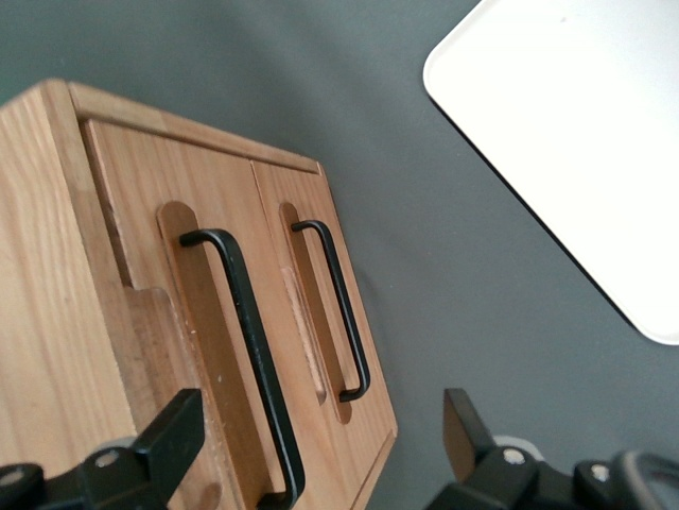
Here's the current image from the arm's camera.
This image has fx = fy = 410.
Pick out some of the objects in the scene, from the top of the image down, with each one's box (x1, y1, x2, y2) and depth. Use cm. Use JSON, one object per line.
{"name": "silver laptop", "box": [423, 0, 679, 344], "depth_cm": 38.9}
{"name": "wooden cabinet", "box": [0, 81, 396, 509], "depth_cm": 17.5}

